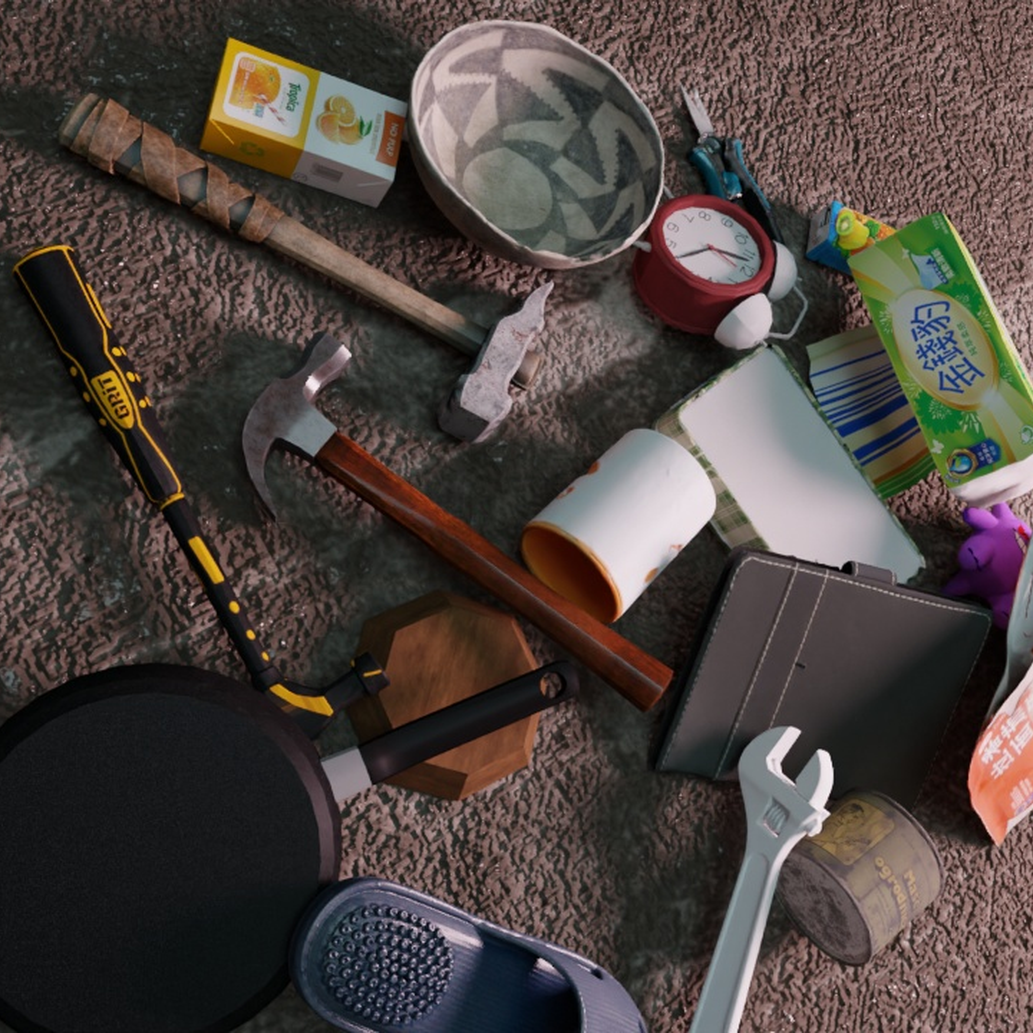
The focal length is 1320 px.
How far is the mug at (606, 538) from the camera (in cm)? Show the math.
Edge pixels: (553, 591), (691, 453)
Real size across the line of sight ≈ 12.6 cm
Size in the image = √((691 - 553)² + (591 - 453)²) = 195 px
Distance from the camera = focal length × real size / size in the image = 1320 × 12.6 / 195 = 85.3 cm
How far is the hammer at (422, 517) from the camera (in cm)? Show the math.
Edge pixels: (300, 367), (647, 709)
Real size across the line of sight ≈ 29.5 cm
Size in the image = √((647 - 300)² + (709 - 367)²) = 487 px
Distance from the camera = focal length × real size / size in the image = 1320 × 29.5 / 487 = 80.0 cm
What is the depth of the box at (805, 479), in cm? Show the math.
Edge pixels: (747, 354), (905, 582)
Real size across the line of sight ≈ 19.6 cm
Size in the image = √((905 - 747)² + (582 - 354)²) = 277 px
Distance from the camera = focal length × real size / size in the image = 1320 × 19.6 / 277 = 93.4 cm
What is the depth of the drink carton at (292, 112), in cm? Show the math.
Edge pixels: (214, 92), (399, 155)
Real size across the line of sight ≈ 12.4 cm
Size in the image = √((399 - 214)² + (155 - 92)²) = 195 px
Distance from the camera = focal length × real size / size in the image = 1320 × 12.4 / 195 = 83.9 cm
